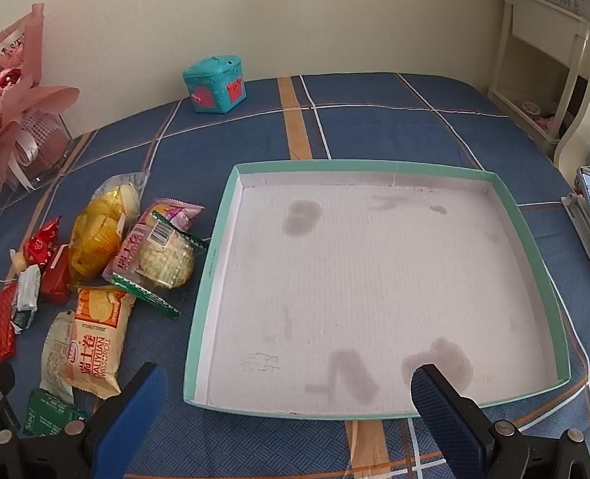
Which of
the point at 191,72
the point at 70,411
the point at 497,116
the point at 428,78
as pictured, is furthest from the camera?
the point at 428,78

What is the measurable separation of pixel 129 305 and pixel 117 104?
0.490 m

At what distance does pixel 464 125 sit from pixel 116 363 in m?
0.541

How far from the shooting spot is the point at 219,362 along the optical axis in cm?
20.0

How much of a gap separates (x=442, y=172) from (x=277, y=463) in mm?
307

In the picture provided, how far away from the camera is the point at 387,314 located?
0.213m

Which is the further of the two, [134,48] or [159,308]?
[134,48]

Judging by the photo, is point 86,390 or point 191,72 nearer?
point 86,390

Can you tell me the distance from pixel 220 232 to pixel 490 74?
2.348 feet

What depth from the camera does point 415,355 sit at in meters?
0.192

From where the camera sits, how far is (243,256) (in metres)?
0.259

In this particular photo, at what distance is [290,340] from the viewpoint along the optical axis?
0.681 feet

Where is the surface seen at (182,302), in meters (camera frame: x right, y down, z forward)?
(-0.097, 0.053, 0.236)

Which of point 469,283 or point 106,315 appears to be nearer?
point 106,315

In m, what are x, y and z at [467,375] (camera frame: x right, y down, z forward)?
(0.131, 0.097, 0.177)

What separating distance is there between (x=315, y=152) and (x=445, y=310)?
0.763 ft

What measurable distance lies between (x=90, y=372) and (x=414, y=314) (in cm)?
26.0

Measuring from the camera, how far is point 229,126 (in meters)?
0.405

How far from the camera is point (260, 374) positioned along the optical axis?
0.633ft

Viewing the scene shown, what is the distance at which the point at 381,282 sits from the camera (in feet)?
0.758

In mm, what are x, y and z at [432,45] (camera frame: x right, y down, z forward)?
(288, -422, 475)

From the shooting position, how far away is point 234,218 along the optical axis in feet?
0.934

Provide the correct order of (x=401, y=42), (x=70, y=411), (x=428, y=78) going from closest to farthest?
(x=70, y=411)
(x=401, y=42)
(x=428, y=78)
